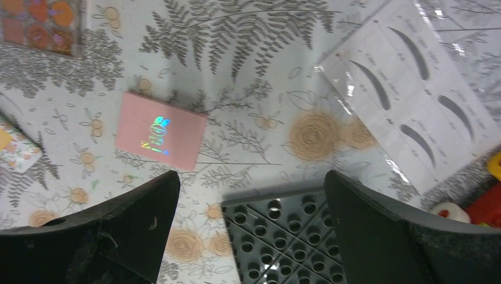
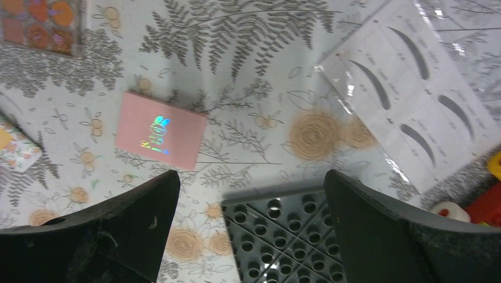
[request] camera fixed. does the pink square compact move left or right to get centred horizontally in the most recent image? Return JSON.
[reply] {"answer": "right"}
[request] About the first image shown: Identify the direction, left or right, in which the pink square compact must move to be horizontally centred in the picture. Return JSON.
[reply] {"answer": "right"}
